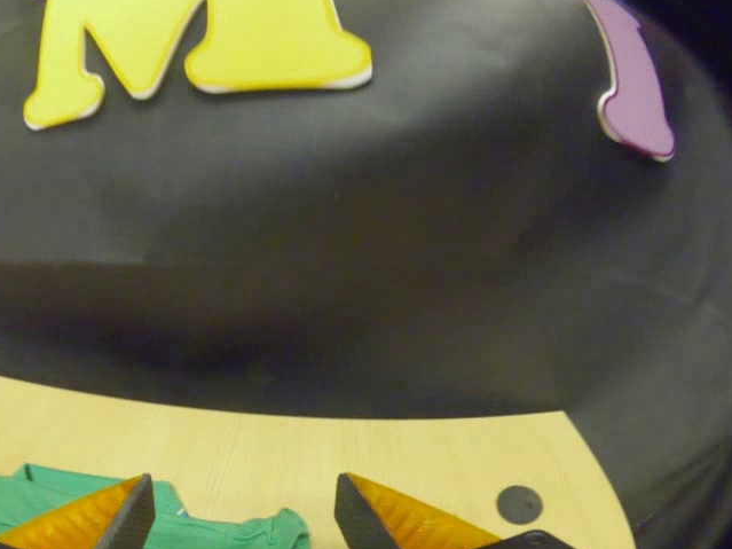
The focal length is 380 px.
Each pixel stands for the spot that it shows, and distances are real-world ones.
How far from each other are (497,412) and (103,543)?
1.391ft

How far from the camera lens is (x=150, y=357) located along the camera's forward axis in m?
0.324

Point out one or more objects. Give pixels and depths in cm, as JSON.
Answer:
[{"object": "dark round cap", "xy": [520, 503], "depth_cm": 25.3}, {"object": "table", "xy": [243, 442], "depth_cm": 28.3}]

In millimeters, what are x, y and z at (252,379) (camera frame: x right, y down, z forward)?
(-113, 122, 346)

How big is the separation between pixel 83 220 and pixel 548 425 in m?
0.558

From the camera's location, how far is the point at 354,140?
0.278 metres

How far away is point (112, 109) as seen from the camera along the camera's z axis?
0.238 metres

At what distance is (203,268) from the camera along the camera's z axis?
11.73 inches

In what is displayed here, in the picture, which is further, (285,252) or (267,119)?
(285,252)

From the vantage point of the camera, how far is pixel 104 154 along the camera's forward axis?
9.84 inches

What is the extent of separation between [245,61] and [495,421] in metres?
0.459

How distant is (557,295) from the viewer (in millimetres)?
349

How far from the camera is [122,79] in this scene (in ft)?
0.749

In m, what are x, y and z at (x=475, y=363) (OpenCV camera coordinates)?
(0.121, 0.099, 0.368)

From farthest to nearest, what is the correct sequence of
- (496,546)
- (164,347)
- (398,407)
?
1. (398,407)
2. (164,347)
3. (496,546)

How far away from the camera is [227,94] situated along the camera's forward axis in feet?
0.827

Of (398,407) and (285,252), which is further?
(398,407)

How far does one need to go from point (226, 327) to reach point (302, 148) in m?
0.196
